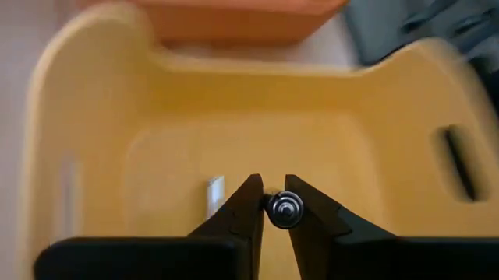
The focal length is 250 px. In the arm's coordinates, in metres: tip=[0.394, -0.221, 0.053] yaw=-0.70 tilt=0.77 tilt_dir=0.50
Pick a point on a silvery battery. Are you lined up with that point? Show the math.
Silvery battery: pixel (284, 209)
Spot straight below the gripper: (237, 202)
Error right in the picture: about -0.009 m (measured in the arm's xy plane; from this camera angle, the point appears right of the landing spot)
Error up in the picture: about -0.013 m
Picture right, in the arm's axes = (cos(yaw), sin(yaw)) = (cos(-0.70), sin(-0.70)) = (0.765, -0.644)
Picture up, in the arm's axes = (-sin(yaw), cos(yaw)) = (0.644, 0.765)
Move = error right * picture right + error up * picture up = -0.009 * (0.765, -0.644) + (-0.013) * (0.644, 0.765) = (-0.015, -0.004) m
Goal = tip + move = (0.394, -0.221) + (-0.015, -0.004) = (0.379, -0.225) m
Length of the move = sqrt((-0.015)^2 + (-0.004)^2) = 0.016 m
Lined up (within 0.02 m)? 0.016 < 0.02, so yes
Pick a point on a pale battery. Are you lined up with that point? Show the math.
Pale battery: pixel (214, 194)
Spot straight below the gripper: (237, 202)
Error right in the picture: about -0.014 m
Error up in the picture: about 0.005 m
Picture right, in the arm's axes = (cos(yaw), sin(yaw)) = (cos(-0.70), sin(-0.70)) = (0.765, -0.644)
Picture up, in the arm's axes = (-sin(yaw), cos(yaw)) = (0.644, 0.765)
Move = error right * picture right + error up * picture up = -0.014 * (0.765, -0.644) + 0.005 * (0.644, 0.765) = (-0.007, 0.013) m
Goal = tip + move = (0.394, -0.221) + (-0.007, 0.013) = (0.387, -0.208) m
Length of the move = sqrt((-0.007)^2 + 0.013^2) = 0.015 m
Lined up (within 0.02 m)? 0.015 < 0.02, so yes
